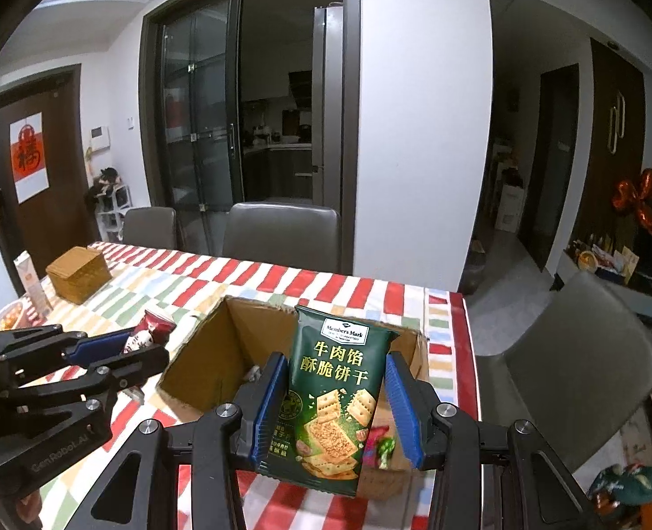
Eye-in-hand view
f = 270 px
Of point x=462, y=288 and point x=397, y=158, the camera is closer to point x=397, y=158.
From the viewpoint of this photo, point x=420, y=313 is 509 millimeters away.
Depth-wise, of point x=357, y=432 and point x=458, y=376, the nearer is point x=357, y=432.
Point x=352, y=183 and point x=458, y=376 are 1078 millimeters apart.
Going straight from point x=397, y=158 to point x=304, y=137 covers 2637 millimeters.
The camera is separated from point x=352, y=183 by 1281 millimeters.
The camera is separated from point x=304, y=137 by 3406 millimeters.
